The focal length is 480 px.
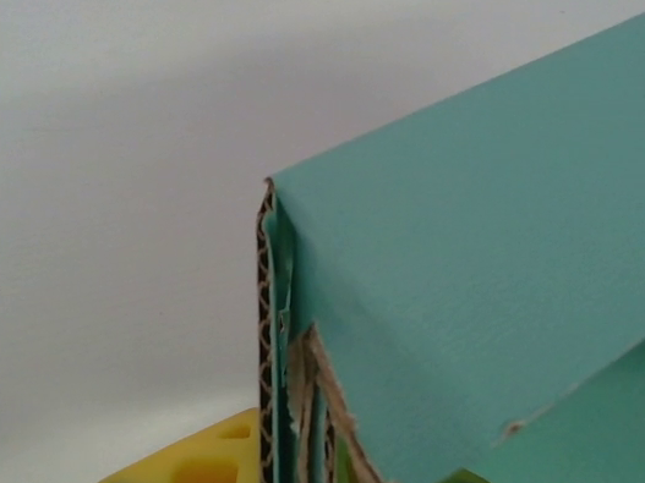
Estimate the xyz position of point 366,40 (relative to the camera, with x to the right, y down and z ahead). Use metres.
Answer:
(0.026, -0.119, 0.290)

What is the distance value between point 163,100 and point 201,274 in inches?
3.61

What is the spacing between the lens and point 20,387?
171 mm

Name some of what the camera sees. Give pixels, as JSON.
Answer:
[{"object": "broad teal panel", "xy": [492, 269]}]

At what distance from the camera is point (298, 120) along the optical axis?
0.834ft

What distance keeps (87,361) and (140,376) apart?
0.070 feet

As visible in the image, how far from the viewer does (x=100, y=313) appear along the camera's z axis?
0.190 m

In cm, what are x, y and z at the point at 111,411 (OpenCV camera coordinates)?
(-8.1, 6.6, 17.8)

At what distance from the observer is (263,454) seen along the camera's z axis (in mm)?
70

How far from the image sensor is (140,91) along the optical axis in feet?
0.764

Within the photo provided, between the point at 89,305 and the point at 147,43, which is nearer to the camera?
the point at 89,305

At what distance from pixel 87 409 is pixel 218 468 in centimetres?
13.4

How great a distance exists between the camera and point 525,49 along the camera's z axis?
33.0cm

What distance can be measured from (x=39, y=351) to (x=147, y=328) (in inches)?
1.62

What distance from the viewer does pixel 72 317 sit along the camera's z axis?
186mm

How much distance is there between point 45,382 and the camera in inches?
6.88

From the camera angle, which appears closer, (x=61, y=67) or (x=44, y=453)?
(x=44, y=453)

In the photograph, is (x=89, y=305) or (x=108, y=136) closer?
(x=89, y=305)
